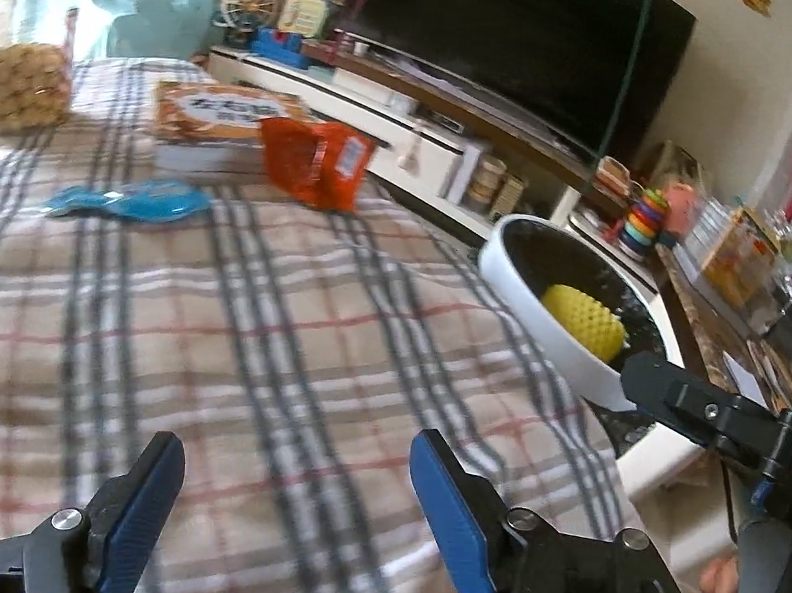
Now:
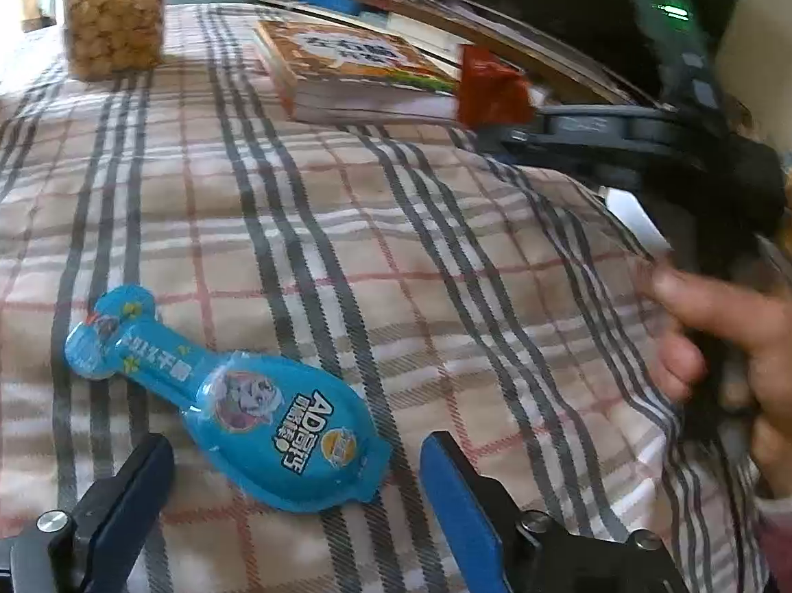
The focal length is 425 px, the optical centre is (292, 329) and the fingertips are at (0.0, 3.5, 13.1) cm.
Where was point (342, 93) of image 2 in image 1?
[201, 155]
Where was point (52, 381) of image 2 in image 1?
out of view
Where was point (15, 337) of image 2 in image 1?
out of view
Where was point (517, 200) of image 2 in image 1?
[341, 256]
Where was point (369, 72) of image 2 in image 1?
[238, 133]
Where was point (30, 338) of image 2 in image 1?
out of view
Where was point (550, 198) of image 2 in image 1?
[387, 254]
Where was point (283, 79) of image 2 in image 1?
[153, 143]
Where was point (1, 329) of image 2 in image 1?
out of view
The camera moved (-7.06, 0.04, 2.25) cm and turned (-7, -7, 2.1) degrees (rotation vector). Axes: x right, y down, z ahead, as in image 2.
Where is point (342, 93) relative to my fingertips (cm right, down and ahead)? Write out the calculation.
Same point in image 1: (201, 155)
Lens distortion: too large to triangulate
Depth by eye ~ 24.9 cm
Right of the camera ~ 3.3 cm
Down from the camera ~ -15.7 cm
From the fingertips = (right, down, depth) - fingertips = (3.3, -15.7, 24.9) - (0.0, 3.5, 13.1) = (3.3, -19.2, 11.8) cm
Between the fingers? no
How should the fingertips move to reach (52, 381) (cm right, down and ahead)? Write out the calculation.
Same point in image 1: out of view, so can't triangulate
Depth by eye ~ 12.4 cm
Right of the camera ~ -8.0 cm
Down from the camera ~ 1.7 cm
From the fingertips = (right, down, depth) - fingertips = (-8.0, 1.7, 12.4) - (0.0, 3.5, 13.1) = (-8.0, -1.8, -0.7) cm
Between the fingers? no
